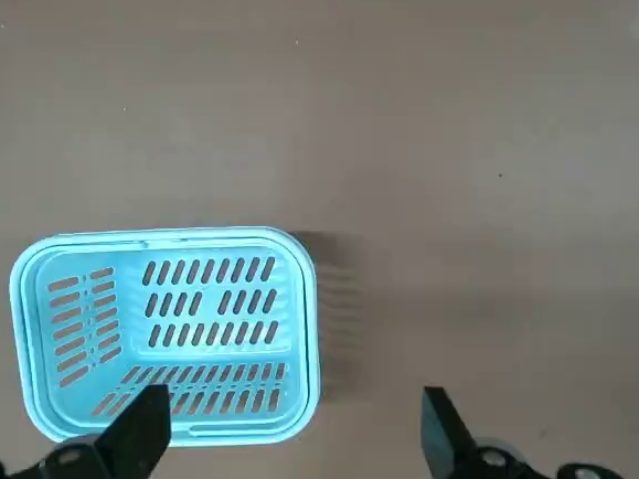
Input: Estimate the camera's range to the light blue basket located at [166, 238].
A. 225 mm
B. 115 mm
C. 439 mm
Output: C
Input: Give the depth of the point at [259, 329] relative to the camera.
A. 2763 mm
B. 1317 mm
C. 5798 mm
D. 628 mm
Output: D
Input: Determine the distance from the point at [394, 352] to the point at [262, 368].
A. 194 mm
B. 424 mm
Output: A
